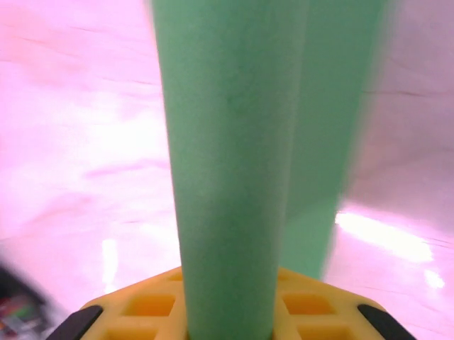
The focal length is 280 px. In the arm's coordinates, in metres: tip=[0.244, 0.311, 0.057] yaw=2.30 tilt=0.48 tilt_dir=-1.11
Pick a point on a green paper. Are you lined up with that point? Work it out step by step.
Green paper: pixel (230, 54)
Where the gripper would land: (272, 214)
Error right in the image: about 0.017 m, ignoring height (the point only appears left of the landing spot because of the viewpoint)
Error up in the image: about 0.065 m
Image right, in the arm's axes = (cos(yaw), sin(yaw)) = (cos(2.30), sin(2.30)) = (-0.666, 0.746)
Image up, in the arm's axes = (-sin(yaw), cos(yaw)) = (-0.746, -0.666)
Move = error right * image right + error up * image up = 0.017 * (-0.666, 0.746) + 0.065 * (-0.746, -0.666) = (-0.060, -0.031) m
New position = tip + move = (0.244, 0.311) + (-0.060, -0.031) = (0.184, 0.280) m
Length of the move = sqrt((-0.060)^2 + (-0.031)^2) = 0.068 m
Lined up (within 0.02 m)? 0.068 >= 0.02, so no
